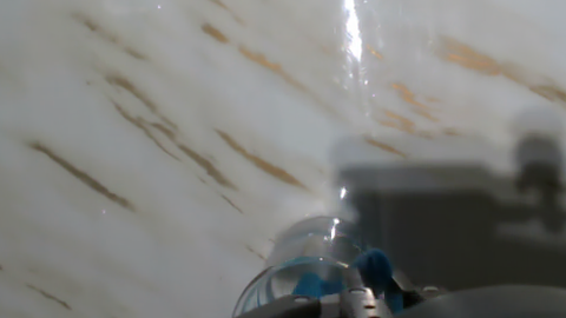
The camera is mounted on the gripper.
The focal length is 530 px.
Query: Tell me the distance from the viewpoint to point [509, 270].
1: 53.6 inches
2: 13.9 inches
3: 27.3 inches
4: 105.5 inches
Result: 2
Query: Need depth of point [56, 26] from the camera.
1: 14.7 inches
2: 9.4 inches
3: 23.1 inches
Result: 1
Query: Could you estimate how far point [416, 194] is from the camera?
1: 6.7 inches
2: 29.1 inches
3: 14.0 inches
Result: 3
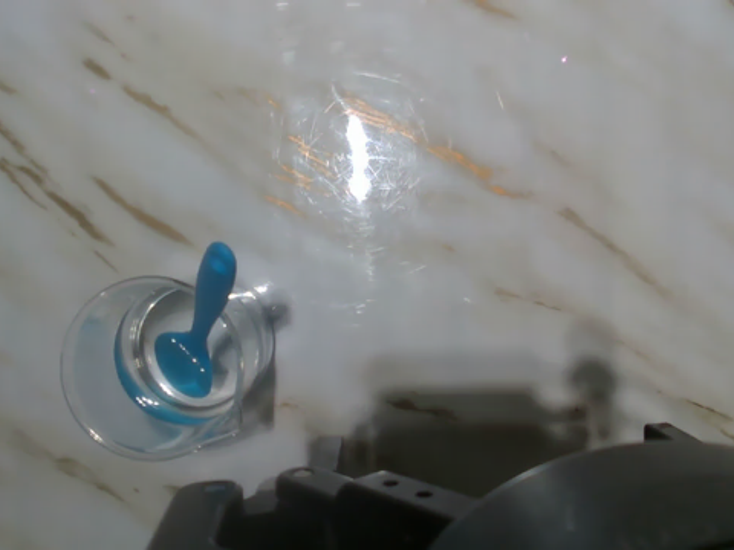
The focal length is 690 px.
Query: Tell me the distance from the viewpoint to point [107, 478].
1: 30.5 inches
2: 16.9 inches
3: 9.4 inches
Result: 2
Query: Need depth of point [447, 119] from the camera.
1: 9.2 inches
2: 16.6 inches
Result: 2
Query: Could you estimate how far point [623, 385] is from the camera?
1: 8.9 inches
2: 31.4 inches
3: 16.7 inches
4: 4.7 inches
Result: 3
